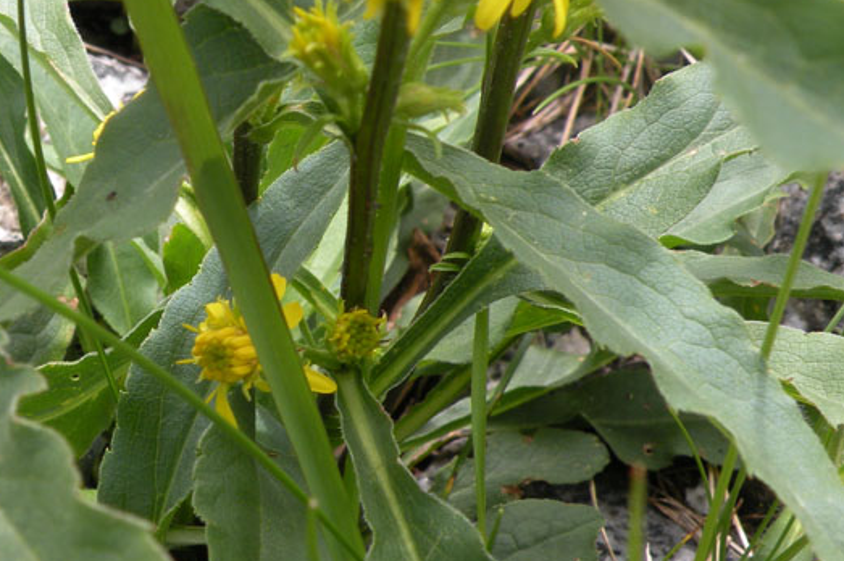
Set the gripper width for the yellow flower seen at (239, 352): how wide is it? My estimate is 2.2 cm.
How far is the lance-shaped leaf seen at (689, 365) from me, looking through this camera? That's 17.0 cm.
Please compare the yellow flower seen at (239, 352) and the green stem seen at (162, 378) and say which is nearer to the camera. The green stem, by the look of it.
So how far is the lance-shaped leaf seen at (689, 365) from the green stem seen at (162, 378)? approx 6.6 cm
